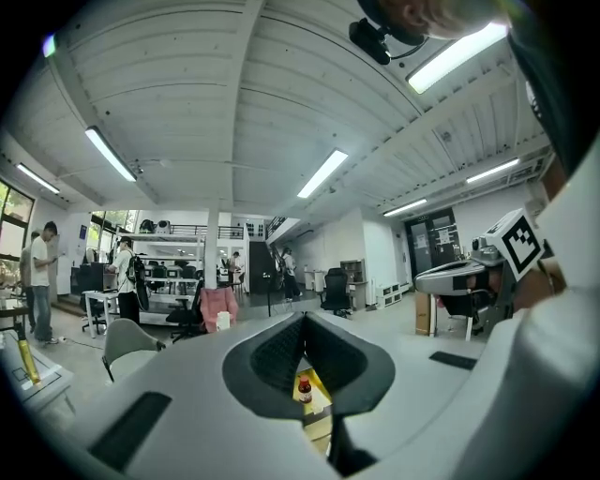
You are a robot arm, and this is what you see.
Measured from the camera, the farther of the spot at pixel (x=271, y=180) and the spot at pixel (x=420, y=305) is the spot at pixel (x=271, y=180).
In camera coordinates, the spot at pixel (x=409, y=194) has a depth of 312 centimeters.
Between the spot at pixel (x=308, y=180) and the spot at pixel (x=396, y=276), the one that comes first in depth is the spot at pixel (x=308, y=180).
Straight-line distance, the spot at pixel (x=420, y=305) to the spot at pixel (x=409, y=194): 291 centimeters.
Taking depth into account, the spot at pixel (x=308, y=180) and the spot at pixel (x=379, y=139) are 121 centimeters apart.
Relative to the camera, the spot at pixel (x=400, y=249) is deeper than the spot at pixel (x=379, y=139) by 287 centimeters.
A straight line from the spot at pixel (x=271, y=180) to the spot at pixel (x=400, y=249) would be 474 centimeters long.
